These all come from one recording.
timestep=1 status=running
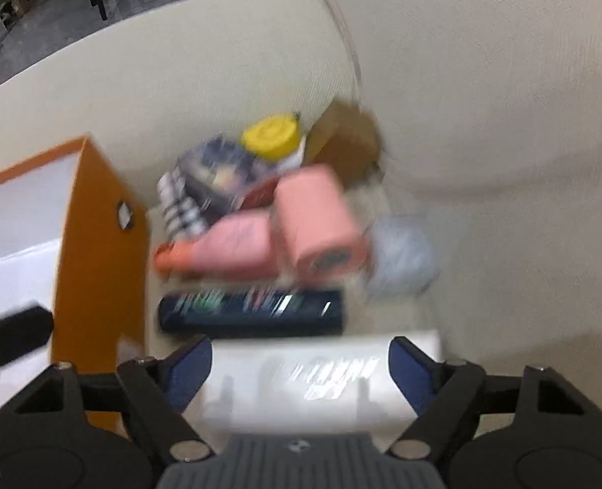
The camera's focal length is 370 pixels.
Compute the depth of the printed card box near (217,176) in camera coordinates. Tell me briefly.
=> Roughly 0.317 meters.
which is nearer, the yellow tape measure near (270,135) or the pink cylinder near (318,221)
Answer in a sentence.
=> Pretty sure it's the pink cylinder.
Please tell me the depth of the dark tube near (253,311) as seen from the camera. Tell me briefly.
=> 0.253 meters from the camera.
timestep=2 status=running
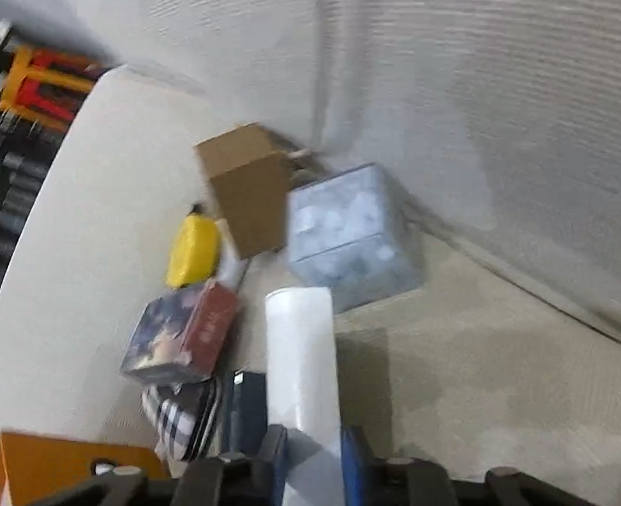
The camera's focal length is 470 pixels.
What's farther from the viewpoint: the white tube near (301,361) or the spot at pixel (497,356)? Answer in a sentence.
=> The spot at pixel (497,356) is the more distant one.
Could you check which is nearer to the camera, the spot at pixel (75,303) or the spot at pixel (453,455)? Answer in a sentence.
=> It looks like the spot at pixel (453,455) is nearer.
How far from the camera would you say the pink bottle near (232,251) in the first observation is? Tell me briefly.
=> Around 0.279 meters.
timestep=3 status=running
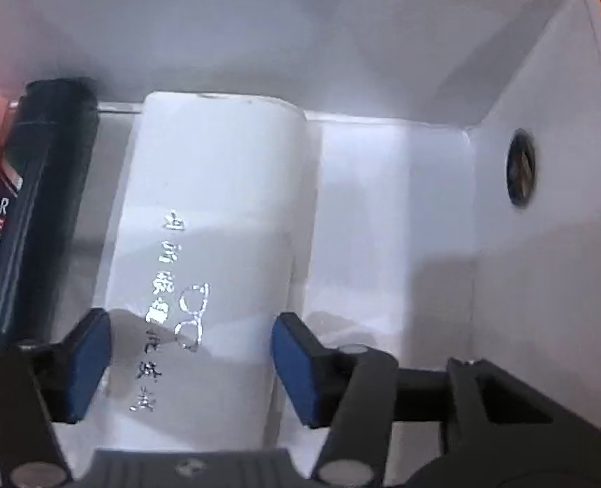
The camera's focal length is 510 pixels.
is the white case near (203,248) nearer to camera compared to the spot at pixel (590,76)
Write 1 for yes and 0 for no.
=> 0
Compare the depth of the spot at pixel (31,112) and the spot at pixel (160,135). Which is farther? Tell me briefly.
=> The spot at pixel (31,112).
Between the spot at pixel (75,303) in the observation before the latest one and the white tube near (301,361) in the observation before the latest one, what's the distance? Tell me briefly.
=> 0.293 meters or so.
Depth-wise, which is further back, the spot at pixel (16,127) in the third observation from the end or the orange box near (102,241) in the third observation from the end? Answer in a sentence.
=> It would be the spot at pixel (16,127) in the third observation from the end.
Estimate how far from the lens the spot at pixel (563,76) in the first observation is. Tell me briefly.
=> Close to 0.122 meters.
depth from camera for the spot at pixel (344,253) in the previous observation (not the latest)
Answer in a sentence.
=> I'd estimate 0.206 meters.
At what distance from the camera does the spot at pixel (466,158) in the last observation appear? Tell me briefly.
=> Looks like 0.194 meters.
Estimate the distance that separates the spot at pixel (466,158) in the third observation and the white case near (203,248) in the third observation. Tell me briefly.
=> Roughly 0.116 meters in a straight line.
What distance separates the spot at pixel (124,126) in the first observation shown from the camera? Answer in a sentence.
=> That's 0.367 meters.
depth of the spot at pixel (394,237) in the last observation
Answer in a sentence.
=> It's 0.192 meters away.
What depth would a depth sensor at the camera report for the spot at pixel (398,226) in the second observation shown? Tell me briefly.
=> Estimated at 0.211 meters.
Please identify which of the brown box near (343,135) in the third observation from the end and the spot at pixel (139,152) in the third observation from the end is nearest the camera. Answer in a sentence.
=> It's the brown box near (343,135) in the third observation from the end.
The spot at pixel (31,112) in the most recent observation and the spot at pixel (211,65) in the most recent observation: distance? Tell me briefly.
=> roughly 0.073 meters
